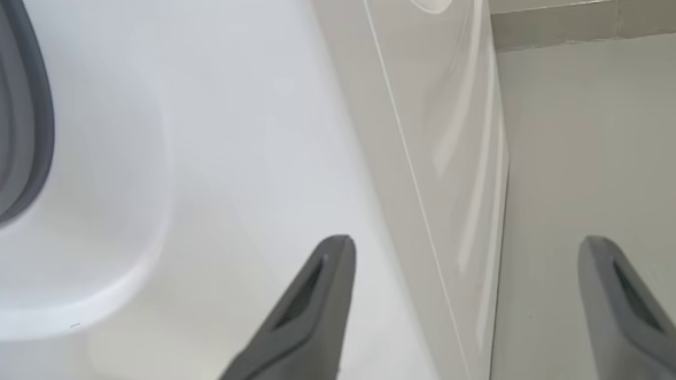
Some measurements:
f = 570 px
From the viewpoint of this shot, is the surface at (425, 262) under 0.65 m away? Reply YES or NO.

YES

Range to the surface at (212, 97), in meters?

0.219 m

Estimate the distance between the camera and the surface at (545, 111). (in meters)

0.755 m

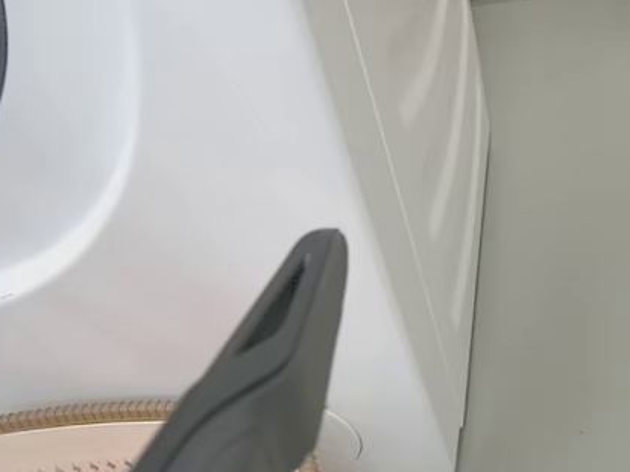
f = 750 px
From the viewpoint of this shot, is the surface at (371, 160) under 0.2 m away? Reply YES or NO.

NO

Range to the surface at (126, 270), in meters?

0.412 m

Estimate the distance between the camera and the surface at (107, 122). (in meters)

0.356 m

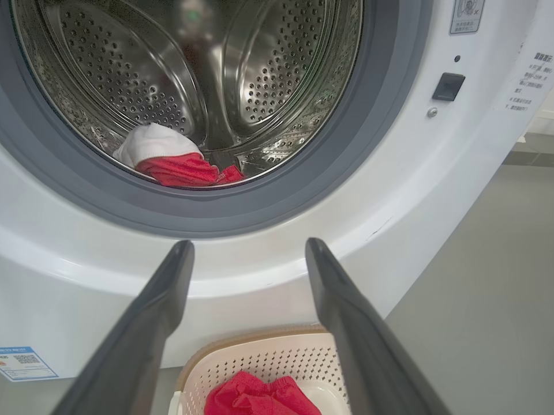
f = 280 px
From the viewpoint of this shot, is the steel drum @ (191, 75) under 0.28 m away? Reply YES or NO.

NO

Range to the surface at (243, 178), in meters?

0.323 m

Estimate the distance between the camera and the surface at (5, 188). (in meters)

0.189 m

